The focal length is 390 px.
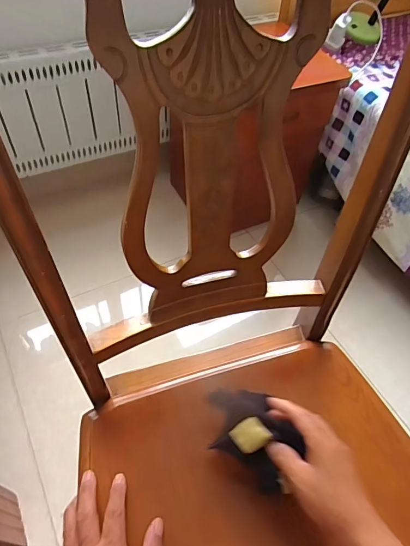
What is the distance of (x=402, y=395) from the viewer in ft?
3.35

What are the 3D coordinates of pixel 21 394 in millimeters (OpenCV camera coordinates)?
(-439, 290, 935)

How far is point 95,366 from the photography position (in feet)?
1.55

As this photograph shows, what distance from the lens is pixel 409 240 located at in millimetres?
1046

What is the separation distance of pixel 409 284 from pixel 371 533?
35.21 inches

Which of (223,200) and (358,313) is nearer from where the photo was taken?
(223,200)

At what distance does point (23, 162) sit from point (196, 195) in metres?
0.93

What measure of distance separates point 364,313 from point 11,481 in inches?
37.97

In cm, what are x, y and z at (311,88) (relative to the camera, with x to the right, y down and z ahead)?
(28.2, -49.1, 104.1)

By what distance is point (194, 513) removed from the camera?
0.44 meters

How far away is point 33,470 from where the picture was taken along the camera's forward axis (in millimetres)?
830

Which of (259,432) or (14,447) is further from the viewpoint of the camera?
(14,447)

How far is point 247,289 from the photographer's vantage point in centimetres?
52.0

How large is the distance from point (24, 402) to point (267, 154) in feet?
2.77

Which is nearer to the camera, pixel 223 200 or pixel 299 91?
pixel 223 200

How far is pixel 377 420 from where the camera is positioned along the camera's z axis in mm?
513

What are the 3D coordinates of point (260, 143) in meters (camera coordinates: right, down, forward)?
(0.055, -0.128, 0.384)

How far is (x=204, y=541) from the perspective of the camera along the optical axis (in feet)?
1.38

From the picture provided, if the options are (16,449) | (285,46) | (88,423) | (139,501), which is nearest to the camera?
(285,46)

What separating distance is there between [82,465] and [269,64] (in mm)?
477

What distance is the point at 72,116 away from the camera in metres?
1.14

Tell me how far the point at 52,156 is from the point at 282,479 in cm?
109.1

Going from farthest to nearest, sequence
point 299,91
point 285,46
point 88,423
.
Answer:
point 299,91, point 88,423, point 285,46
